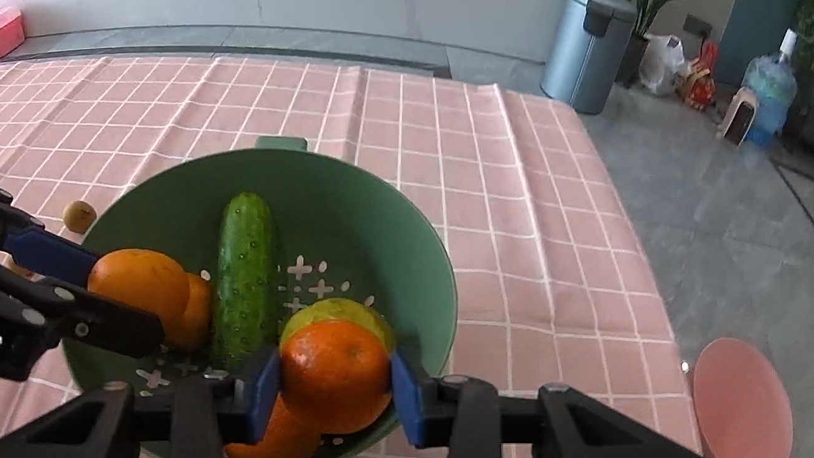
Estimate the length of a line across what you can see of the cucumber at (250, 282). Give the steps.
Real span ≈ 3.3 cm
Edge pixels: (215, 281), (276, 284)
Span in the image = √((276 − 215)² + (284 − 281)²) = 61 px
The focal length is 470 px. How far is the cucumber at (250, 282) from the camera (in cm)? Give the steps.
Depth = focal length × real span / span in the image = 470 × 3.3 / 61 = 25.4 cm
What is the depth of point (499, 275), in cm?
31.9
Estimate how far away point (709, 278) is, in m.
0.86
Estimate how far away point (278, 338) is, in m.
0.24
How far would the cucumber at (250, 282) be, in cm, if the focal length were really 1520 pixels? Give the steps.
Depth = focal length × real span / span in the image = 1520 × 3.3 / 61 = 82.2 cm
